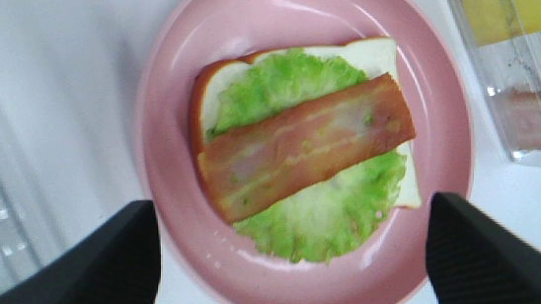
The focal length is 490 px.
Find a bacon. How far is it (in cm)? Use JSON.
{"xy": [260, 163], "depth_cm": 24.6}
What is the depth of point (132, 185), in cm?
25.0
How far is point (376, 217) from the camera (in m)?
0.28
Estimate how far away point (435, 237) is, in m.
0.12
